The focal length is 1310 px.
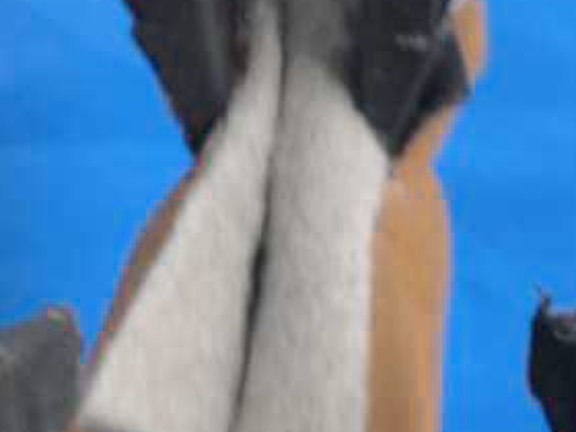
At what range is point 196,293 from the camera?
15.5 cm

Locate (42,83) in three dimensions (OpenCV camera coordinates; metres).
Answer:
(-0.067, -0.036, 0.358)

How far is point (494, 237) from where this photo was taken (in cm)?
33.1

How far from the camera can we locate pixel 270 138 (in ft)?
0.569

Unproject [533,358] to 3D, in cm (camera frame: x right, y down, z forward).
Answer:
(3.1, 1.8, 16.5)

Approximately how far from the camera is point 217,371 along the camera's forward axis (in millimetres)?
155

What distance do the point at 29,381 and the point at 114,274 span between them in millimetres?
196

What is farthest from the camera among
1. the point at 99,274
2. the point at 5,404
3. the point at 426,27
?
the point at 99,274

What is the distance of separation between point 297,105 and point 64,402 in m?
0.050

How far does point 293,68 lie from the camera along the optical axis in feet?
0.588

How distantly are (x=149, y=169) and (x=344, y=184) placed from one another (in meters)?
0.186

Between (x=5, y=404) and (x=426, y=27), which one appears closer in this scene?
(x=5, y=404)

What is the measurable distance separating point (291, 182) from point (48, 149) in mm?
195

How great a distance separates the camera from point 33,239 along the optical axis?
0.344m

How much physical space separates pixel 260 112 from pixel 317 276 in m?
0.028

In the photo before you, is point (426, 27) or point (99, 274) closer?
point (426, 27)

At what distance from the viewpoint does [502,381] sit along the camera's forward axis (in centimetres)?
32.0

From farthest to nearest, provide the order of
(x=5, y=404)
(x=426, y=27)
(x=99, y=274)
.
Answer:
(x=99, y=274)
(x=426, y=27)
(x=5, y=404)

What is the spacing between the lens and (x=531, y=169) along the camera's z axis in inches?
13.22

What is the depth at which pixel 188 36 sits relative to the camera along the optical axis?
0.555 ft

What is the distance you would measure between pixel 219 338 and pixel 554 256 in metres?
0.188

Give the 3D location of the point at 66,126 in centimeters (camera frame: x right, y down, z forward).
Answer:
(-5.9, -2.4, 35.3)
